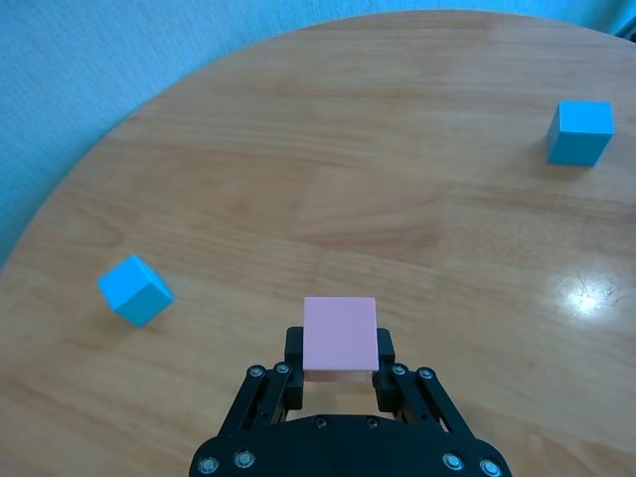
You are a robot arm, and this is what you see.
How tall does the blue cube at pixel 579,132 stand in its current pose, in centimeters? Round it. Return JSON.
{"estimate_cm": 3}
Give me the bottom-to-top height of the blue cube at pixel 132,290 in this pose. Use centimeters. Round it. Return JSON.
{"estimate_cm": 3}
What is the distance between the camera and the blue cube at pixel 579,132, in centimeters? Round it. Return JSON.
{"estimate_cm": 25}
